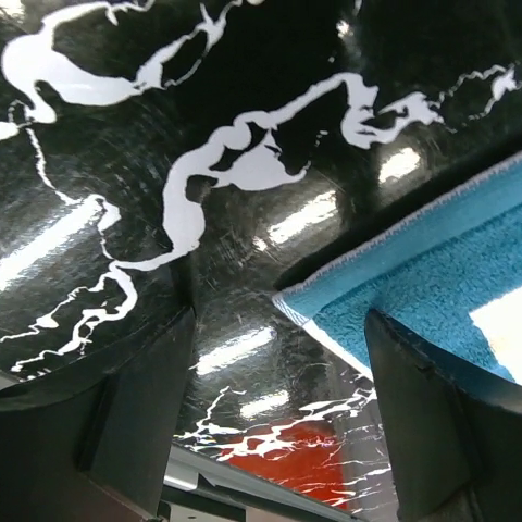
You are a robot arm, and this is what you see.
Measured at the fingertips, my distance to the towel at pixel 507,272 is 77 mm.
